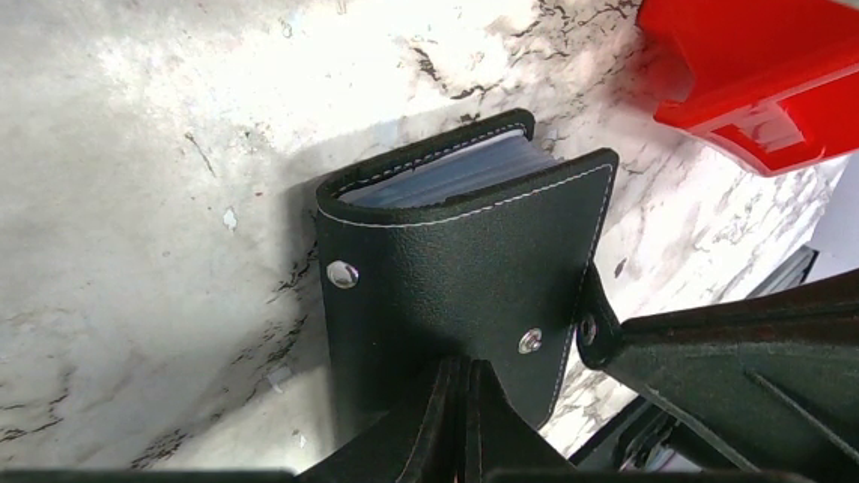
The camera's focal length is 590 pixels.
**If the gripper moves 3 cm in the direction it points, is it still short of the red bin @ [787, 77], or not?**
yes

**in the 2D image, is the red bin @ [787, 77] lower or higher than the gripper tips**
higher

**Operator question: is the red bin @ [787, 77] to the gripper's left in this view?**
no

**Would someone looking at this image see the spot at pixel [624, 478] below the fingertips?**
yes

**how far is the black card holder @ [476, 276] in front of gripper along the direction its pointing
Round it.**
about 1 cm

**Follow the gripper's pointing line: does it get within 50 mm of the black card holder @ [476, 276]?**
yes

